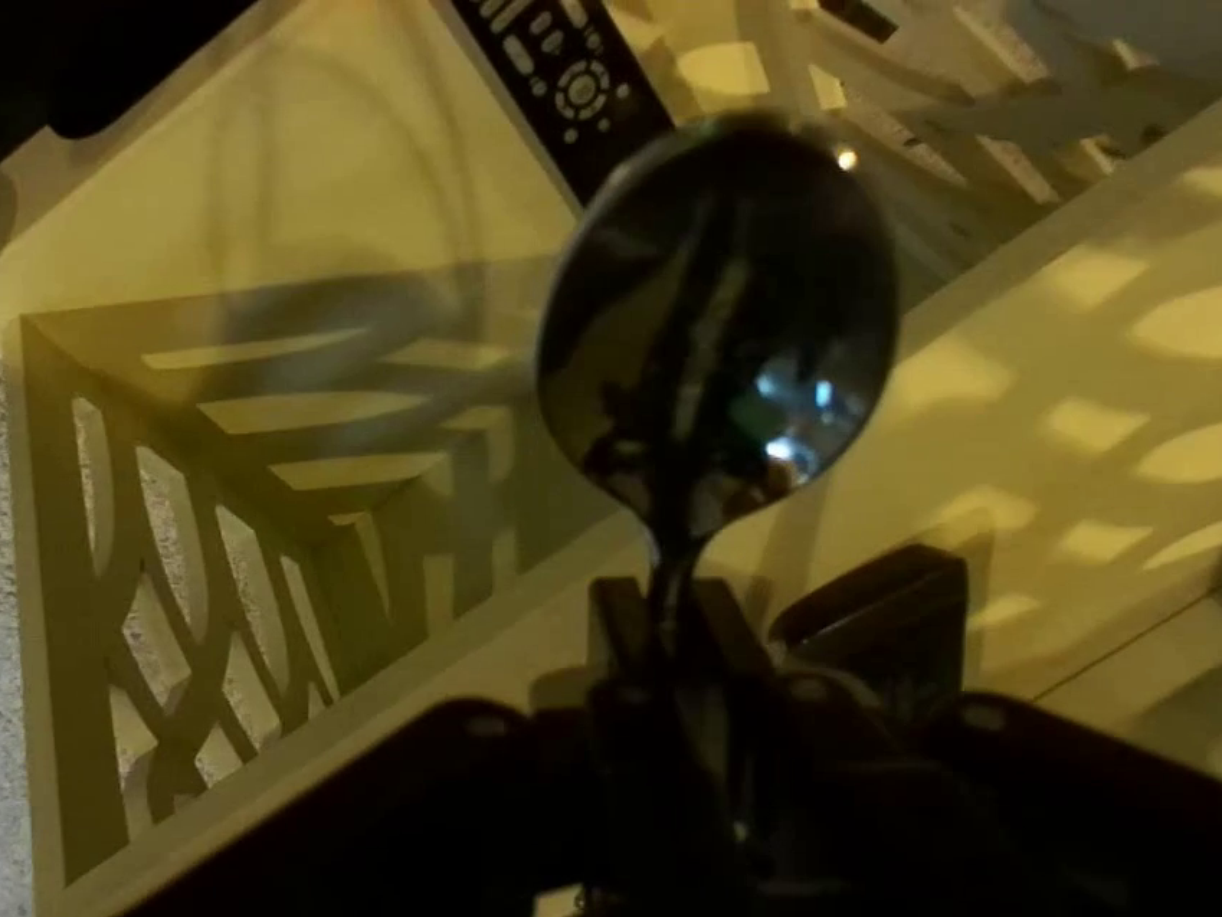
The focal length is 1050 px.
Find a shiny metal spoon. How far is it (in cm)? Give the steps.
Pixel: (721, 311)
Edge pixels: (581, 468), (855, 181)
Apparent size = √((855 - 581)² + (468 - 181)²) = 397 px
Actual size ≈ 4.7 cm
Depth = focal length × actual size / apparent size = 1050 × 4.7 / 397 = 12.4 cm
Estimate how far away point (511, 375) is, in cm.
64.3
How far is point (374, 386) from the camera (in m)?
0.612
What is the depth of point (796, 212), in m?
0.122
